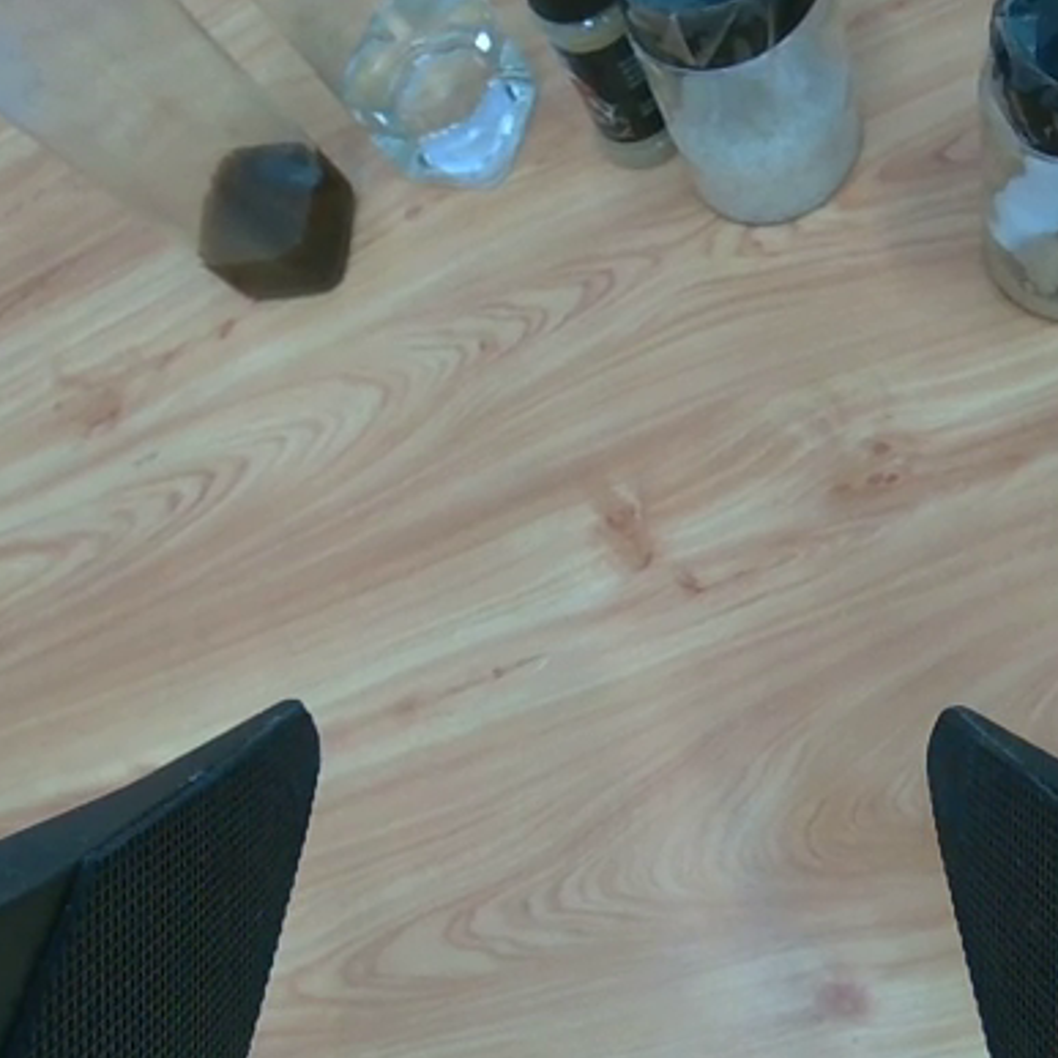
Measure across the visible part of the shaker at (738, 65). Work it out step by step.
Actual size ≈ 6.2 cm
Edges: (652, 82), (846, 45)
Apparent size = sqrt((846 - 652)^2 + (82 - 45)^2) = 197 px
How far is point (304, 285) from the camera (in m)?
0.438
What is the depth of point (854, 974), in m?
0.324
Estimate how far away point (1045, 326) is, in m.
0.350
